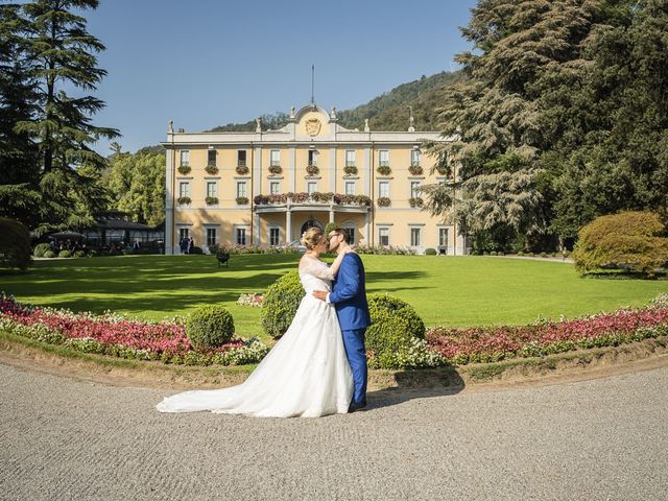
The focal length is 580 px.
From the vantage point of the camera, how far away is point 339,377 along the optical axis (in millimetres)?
5234

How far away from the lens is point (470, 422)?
201 inches

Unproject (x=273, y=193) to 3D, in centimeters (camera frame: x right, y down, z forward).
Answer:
(-462, -438, 4428)

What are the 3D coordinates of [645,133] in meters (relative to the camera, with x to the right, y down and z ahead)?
(11.89, -4.48, 21.97)

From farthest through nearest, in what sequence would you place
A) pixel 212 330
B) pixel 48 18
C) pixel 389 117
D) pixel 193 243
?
pixel 389 117 → pixel 193 243 → pixel 48 18 → pixel 212 330

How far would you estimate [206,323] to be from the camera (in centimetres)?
705

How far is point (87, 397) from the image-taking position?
5.90 meters

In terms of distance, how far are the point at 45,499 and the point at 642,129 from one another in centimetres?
2359

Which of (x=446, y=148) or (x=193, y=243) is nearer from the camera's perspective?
(x=446, y=148)

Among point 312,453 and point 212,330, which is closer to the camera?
point 312,453

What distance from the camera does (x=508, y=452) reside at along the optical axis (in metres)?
4.28

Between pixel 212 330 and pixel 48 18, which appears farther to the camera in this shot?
pixel 48 18

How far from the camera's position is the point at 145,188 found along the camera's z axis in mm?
60188

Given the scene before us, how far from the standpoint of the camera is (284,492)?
352 centimetres

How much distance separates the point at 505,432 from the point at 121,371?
180 inches

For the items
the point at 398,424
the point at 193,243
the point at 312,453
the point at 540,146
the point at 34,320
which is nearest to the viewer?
the point at 312,453

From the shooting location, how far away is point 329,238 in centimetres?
538

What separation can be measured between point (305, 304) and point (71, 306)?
806 centimetres

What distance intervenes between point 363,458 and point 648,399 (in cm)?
352

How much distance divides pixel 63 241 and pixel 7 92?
51.2ft

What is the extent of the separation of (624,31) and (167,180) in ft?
107

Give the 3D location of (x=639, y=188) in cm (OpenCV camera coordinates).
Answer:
(1138, -231, 2145)

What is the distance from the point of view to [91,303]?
40.0 ft
